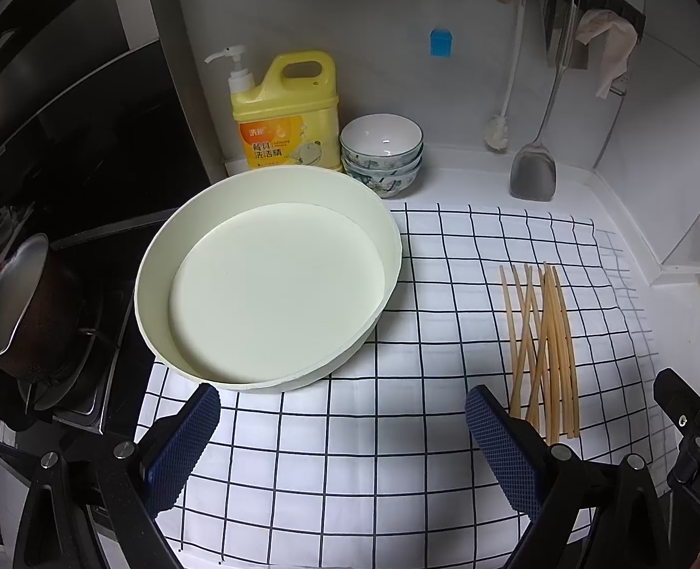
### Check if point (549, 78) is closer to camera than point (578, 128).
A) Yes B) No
A

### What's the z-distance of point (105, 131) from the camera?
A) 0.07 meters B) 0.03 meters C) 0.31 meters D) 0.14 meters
C

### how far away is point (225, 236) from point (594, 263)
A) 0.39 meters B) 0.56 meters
B

